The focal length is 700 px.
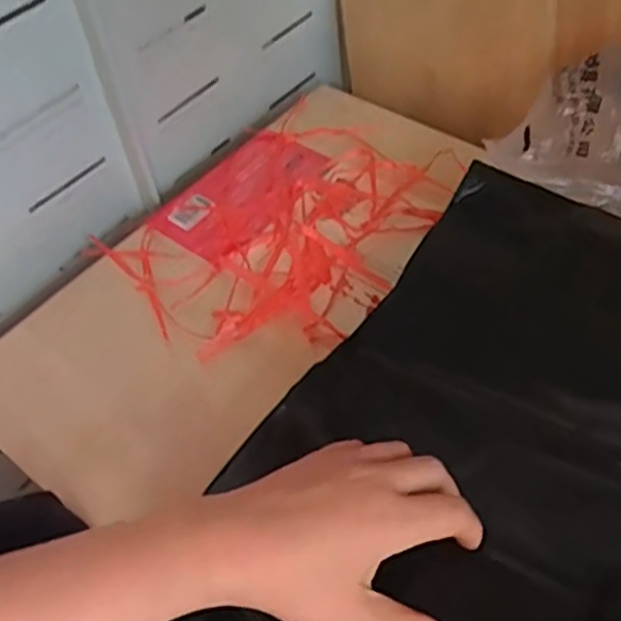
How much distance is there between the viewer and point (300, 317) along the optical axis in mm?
571

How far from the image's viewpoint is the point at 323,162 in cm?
69.6

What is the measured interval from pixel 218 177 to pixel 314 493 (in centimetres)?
43.1

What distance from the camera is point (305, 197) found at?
0.665 m

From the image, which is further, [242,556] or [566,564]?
[566,564]

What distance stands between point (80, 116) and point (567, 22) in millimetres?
456

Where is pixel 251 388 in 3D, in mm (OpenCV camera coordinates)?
(-47, 62, 561)

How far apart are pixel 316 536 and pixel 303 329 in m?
0.259

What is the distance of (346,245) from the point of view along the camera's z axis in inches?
24.40

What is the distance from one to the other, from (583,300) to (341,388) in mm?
174

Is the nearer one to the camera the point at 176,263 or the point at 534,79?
the point at 176,263

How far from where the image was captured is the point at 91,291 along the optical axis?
61.3 cm

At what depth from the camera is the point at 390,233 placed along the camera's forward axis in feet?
2.066

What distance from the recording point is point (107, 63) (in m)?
0.603

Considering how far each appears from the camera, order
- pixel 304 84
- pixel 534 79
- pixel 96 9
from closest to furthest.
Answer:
1. pixel 96 9
2. pixel 534 79
3. pixel 304 84

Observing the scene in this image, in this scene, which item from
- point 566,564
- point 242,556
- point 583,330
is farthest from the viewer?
point 583,330

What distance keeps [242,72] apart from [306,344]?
0.348 m

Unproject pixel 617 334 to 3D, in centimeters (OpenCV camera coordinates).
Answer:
(20.3, 1.6, 46.0)

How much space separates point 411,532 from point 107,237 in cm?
47.1

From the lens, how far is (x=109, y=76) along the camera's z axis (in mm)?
612

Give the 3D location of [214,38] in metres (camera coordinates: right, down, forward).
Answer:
(-0.096, -0.272, 0.690)

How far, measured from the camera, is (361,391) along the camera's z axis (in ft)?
1.511
